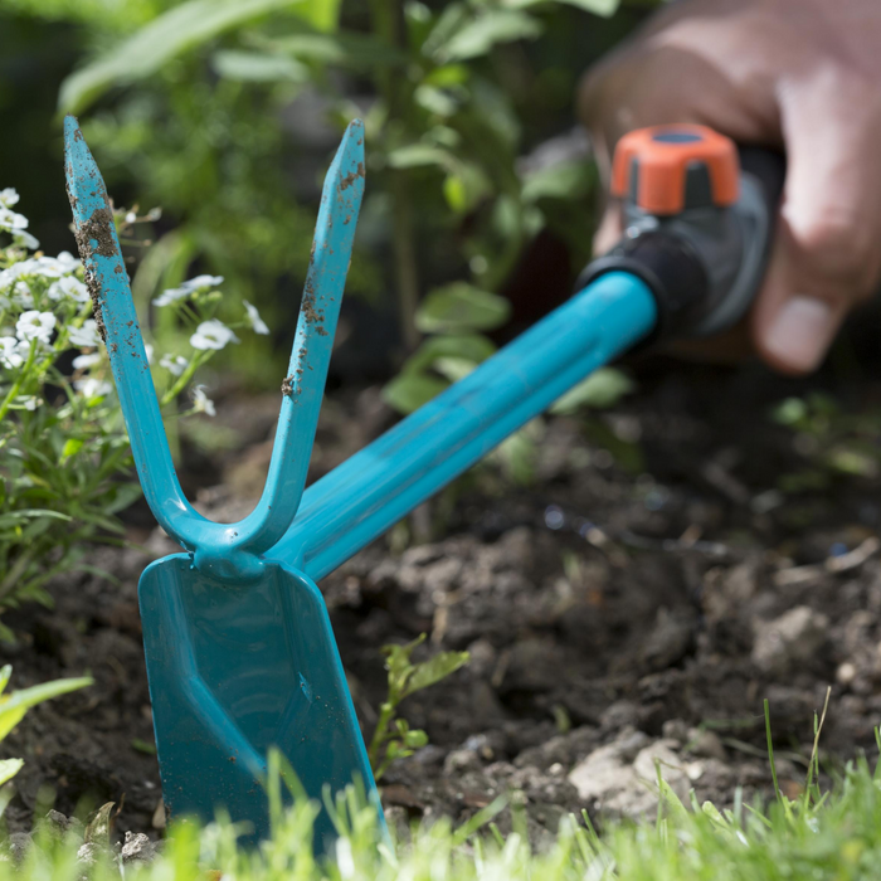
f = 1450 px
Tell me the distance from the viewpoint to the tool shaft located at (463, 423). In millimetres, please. About 434 mm.
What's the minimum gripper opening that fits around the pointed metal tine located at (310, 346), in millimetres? 9 mm wide.
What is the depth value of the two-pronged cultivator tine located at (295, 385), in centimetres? The depth is 37.2 cm.
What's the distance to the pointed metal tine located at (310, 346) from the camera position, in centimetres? Its depth is about 37.1 cm.
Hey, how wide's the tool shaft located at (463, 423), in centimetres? About 2.2 cm.
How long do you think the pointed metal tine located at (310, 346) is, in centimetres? 11.3 cm, roughly.
